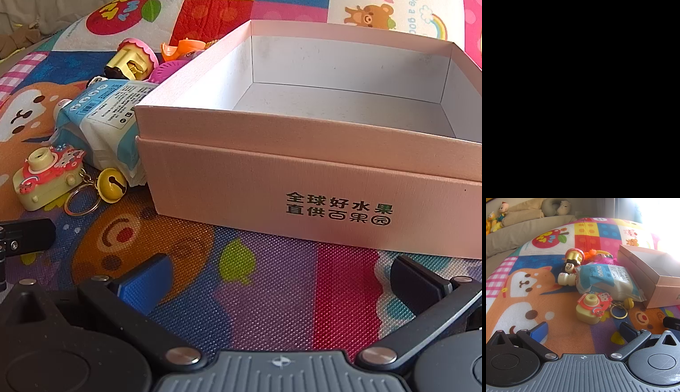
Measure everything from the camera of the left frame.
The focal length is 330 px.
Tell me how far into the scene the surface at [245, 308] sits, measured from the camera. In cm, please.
It's roughly 14 centimetres from the lens.
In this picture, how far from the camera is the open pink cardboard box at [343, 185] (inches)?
Close to 5 inches.
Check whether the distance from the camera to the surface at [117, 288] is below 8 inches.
Yes.
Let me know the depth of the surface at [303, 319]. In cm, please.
It's roughly 14 centimetres from the lens.
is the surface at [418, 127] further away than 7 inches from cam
Yes.
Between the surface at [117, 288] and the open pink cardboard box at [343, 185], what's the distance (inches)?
It's about 4 inches.
